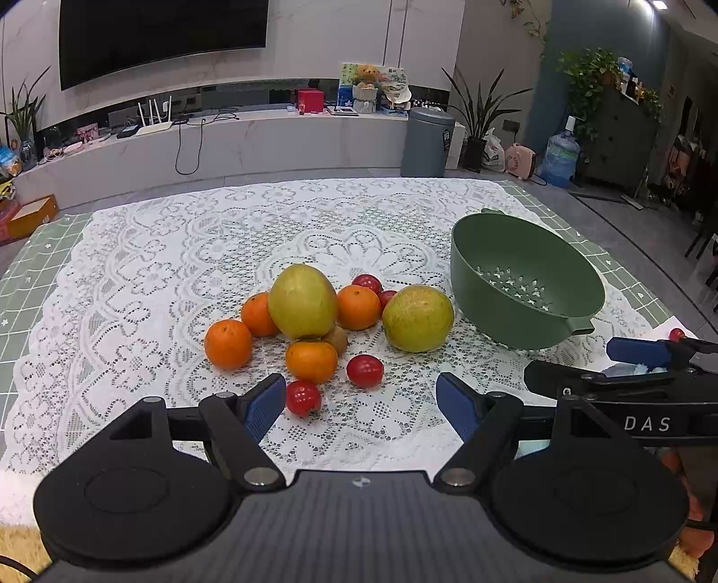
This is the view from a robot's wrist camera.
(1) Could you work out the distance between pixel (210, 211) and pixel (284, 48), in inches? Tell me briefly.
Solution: The 3D distance between pixel (210, 211) and pixel (284, 48) comes to 61.2in.
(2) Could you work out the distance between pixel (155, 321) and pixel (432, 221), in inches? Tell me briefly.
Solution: The 3D distance between pixel (155, 321) and pixel (432, 221) comes to 17.5in.
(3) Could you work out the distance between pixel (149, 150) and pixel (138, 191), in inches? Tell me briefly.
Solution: The 3D distance between pixel (149, 150) and pixel (138, 191) comes to 9.5in.
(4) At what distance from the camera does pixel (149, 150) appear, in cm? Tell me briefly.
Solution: Pixel (149, 150) is at a depth of 135.9cm.
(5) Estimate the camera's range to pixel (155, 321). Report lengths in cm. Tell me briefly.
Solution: Along the camera's viewing axis, pixel (155, 321) is 32.4cm out.
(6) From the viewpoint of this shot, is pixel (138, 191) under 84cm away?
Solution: no
